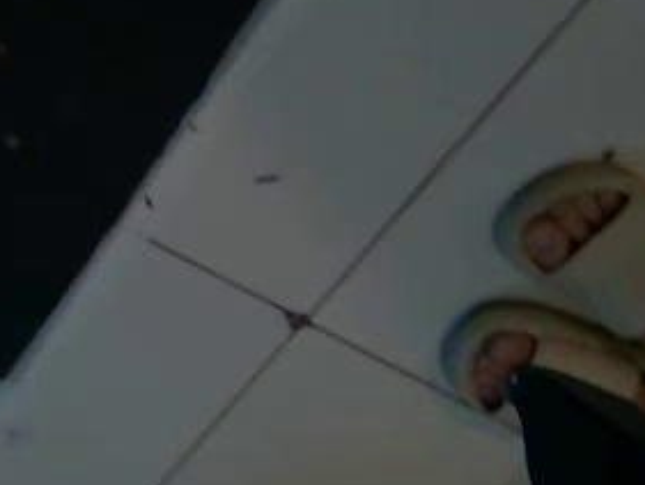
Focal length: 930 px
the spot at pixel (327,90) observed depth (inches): 26.4
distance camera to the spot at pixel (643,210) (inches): 29.1
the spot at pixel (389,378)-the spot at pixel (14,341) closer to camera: spot at pixel (14,341)
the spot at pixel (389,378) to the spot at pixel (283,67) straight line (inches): 12.4
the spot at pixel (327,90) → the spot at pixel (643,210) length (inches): 10.0
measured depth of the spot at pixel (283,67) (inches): 25.8
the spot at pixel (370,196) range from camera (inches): 28.6
